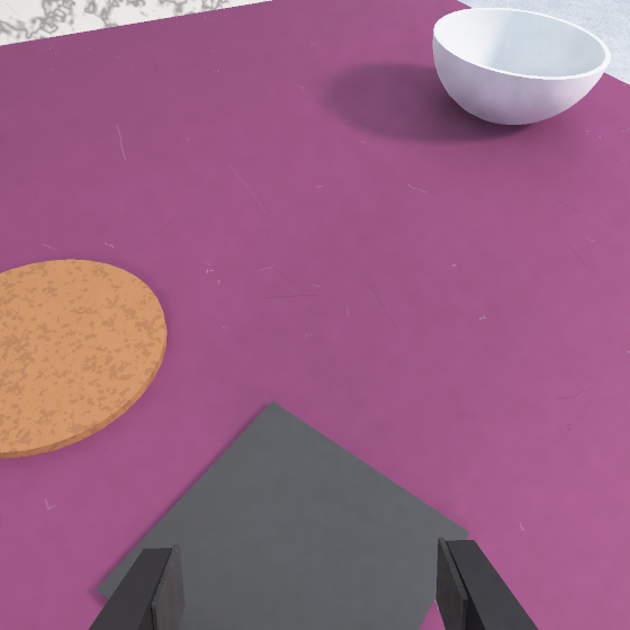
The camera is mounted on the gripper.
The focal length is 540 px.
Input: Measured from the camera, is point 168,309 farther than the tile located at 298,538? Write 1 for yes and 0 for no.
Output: 1
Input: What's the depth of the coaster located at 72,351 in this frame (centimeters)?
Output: 20.5
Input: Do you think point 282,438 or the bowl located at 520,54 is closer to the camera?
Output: point 282,438
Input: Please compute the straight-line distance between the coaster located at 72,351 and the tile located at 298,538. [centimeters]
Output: 11.0
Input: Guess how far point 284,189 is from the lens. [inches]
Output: 11.3
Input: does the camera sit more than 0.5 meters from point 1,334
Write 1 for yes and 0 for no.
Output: 0
